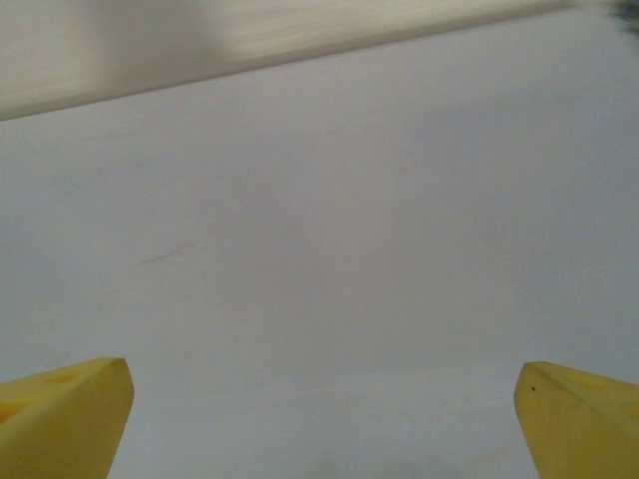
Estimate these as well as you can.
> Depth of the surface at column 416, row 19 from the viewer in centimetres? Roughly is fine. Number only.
43
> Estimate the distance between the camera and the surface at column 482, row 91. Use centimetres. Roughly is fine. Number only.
36
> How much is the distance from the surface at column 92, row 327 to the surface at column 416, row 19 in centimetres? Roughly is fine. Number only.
44
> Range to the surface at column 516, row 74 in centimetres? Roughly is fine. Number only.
37
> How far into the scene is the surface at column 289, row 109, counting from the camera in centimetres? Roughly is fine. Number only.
39
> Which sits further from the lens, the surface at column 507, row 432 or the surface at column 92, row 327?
surface at column 92, row 327
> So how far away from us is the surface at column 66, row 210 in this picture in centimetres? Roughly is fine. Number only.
37
